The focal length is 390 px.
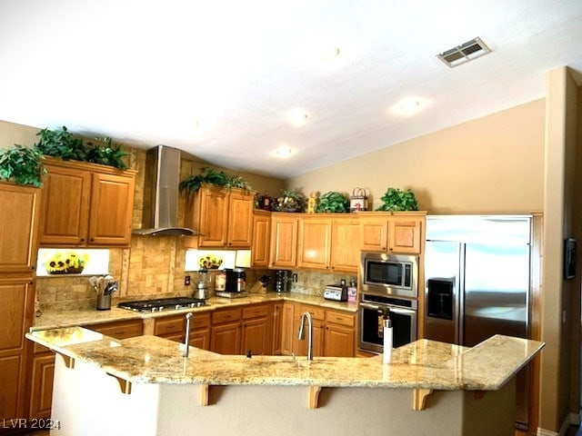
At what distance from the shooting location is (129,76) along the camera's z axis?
3084 mm

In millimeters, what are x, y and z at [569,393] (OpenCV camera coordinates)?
(2903, 1833, 4074)

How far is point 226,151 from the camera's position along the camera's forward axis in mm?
4996

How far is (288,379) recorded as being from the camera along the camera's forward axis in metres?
1.75

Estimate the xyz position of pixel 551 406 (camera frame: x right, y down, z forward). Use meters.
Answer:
(2.36, 1.71, 3.55)

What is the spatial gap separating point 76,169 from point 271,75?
2.10 m

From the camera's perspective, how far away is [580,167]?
4215 millimetres

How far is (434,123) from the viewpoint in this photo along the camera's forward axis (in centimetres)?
476

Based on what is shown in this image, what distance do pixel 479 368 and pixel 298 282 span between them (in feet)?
13.7

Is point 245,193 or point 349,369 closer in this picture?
point 349,369

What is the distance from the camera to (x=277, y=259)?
232 inches

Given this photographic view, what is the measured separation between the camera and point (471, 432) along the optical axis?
214cm

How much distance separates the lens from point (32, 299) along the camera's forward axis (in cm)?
325

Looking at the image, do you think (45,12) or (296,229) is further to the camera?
(296,229)

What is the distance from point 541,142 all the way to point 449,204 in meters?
1.18

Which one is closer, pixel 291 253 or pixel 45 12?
pixel 45 12

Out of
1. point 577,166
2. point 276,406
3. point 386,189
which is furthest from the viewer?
point 386,189

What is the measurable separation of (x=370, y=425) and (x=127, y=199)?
3.35 meters

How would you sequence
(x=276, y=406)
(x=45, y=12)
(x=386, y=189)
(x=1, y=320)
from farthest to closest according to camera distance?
1. (x=386, y=189)
2. (x=1, y=320)
3. (x=45, y=12)
4. (x=276, y=406)

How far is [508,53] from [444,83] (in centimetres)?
58

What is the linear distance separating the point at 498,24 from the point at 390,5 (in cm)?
94

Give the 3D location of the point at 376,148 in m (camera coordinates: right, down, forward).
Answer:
(1.21, -0.98, 5.49)

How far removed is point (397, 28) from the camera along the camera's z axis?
2.79m
